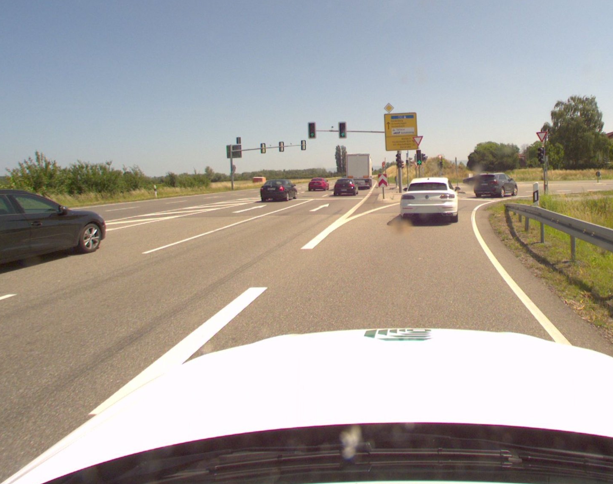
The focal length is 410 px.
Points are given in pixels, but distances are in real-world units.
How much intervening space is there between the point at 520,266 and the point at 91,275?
23.2 feet

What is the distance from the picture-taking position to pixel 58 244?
9.42m

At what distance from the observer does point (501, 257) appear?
7.02 meters

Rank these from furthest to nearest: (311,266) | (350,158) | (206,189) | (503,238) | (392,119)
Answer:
1. (206,189)
2. (350,158)
3. (392,119)
4. (503,238)
5. (311,266)

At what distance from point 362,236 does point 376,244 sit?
1.43m

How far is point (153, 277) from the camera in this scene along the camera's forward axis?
7.36 m

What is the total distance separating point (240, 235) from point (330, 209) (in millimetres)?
8379

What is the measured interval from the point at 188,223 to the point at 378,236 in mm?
7728

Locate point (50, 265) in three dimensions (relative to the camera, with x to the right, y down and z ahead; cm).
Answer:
(-462, 34, 900)

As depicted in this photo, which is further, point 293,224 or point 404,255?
point 293,224

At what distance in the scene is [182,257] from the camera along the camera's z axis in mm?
8993

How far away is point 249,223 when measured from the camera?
1460cm

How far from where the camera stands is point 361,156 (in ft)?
143

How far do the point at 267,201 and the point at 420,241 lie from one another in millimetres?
19578

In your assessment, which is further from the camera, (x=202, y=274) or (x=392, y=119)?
(x=392, y=119)

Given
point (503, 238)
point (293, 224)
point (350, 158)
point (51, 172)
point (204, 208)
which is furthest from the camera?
point (350, 158)

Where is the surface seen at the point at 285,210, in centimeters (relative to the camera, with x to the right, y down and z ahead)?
(-89, -150, 2007)

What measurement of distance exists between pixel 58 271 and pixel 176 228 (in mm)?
6123

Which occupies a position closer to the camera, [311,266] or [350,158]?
[311,266]

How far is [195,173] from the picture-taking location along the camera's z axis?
177 feet

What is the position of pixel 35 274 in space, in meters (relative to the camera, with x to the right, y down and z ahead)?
(-4.45, 0.44, 8.26)

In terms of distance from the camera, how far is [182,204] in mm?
28398

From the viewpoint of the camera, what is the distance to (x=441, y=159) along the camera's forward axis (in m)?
72.7
